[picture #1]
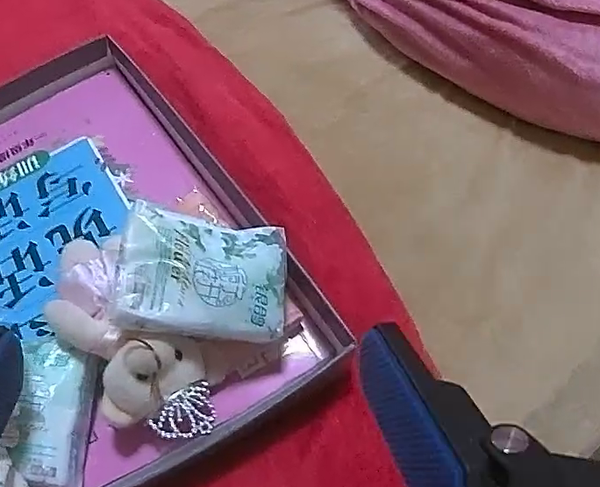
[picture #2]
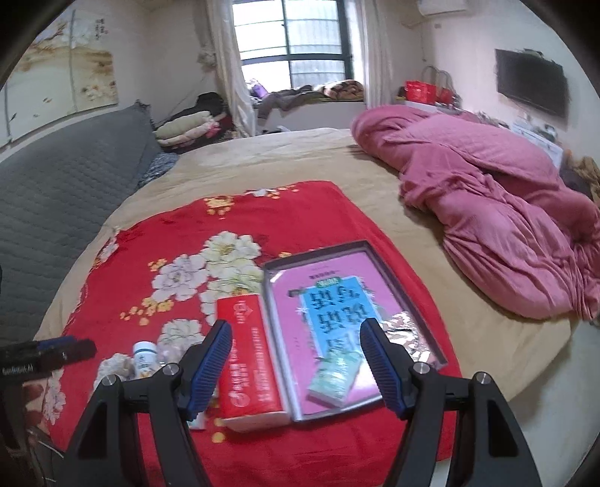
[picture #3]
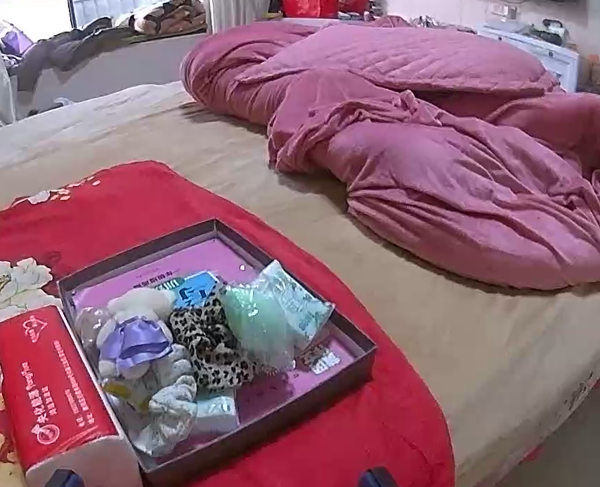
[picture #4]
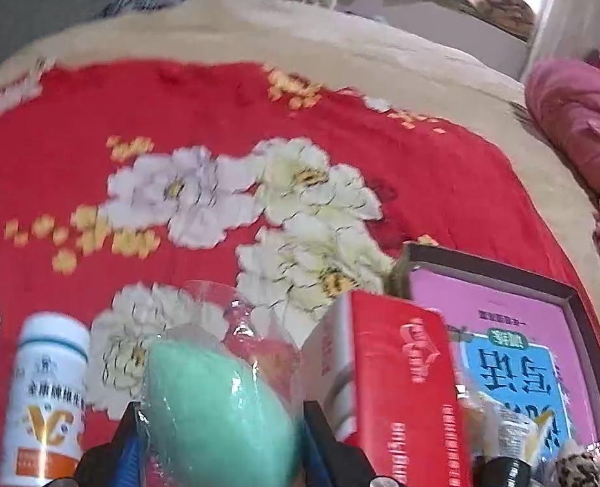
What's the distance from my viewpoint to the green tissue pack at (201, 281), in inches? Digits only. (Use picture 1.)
9
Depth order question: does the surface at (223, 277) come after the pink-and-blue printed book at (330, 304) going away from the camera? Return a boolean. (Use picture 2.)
True
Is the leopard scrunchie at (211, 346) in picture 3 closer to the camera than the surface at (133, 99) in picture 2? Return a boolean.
True
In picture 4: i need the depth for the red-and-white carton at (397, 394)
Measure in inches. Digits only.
7
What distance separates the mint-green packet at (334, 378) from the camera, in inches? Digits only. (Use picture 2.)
11
